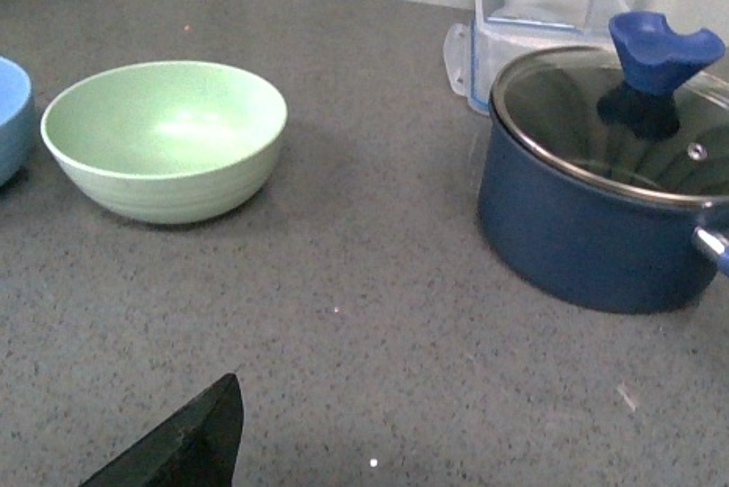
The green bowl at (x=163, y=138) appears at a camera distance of 0.416m.
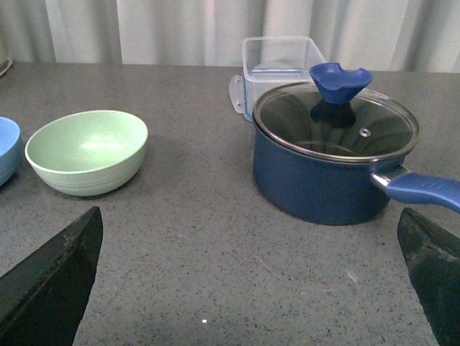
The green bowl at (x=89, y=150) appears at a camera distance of 0.463m.
